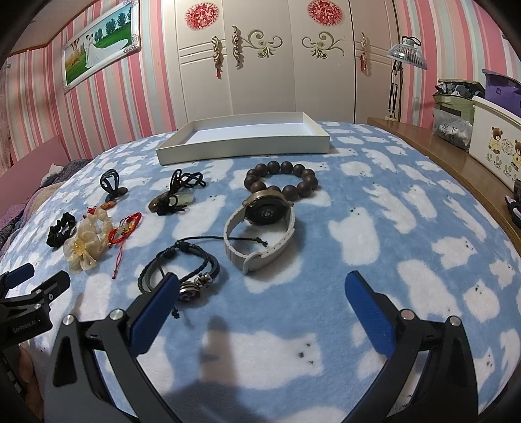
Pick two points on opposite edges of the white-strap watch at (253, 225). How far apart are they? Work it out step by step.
Physical size ≈ 5.5 cm
Edge pixels: (237, 209), (282, 252)
Apparent size = √((282 - 237)² + (252 - 209)²) = 62 px
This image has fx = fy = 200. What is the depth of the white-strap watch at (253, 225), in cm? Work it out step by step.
Distance from the camera = focal length · physical size / apparent size = 200 · 5.5 / 62 = 17.7 cm
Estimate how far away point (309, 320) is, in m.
0.122
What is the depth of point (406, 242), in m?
0.165
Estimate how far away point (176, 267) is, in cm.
16.2
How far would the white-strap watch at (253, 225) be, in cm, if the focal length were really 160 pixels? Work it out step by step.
Distance from the camera = focal length · physical size / apparent size = 160 · 5.5 / 62 = 14.2 cm
